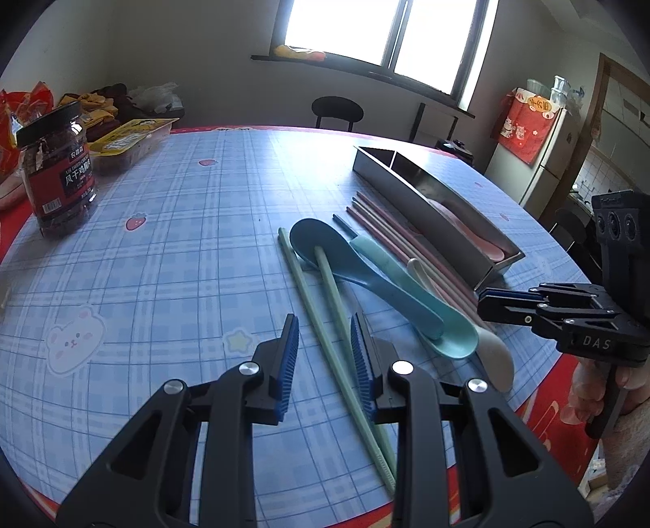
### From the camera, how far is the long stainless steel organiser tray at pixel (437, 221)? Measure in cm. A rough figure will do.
~26cm

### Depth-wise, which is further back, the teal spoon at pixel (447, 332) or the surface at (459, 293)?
the surface at (459, 293)

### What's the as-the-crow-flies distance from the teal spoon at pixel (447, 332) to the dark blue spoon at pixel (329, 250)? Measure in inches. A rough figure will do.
~5in

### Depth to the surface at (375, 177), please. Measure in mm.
~344mm

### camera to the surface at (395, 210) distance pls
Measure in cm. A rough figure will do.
~31cm

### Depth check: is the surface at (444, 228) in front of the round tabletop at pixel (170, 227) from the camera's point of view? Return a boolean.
false

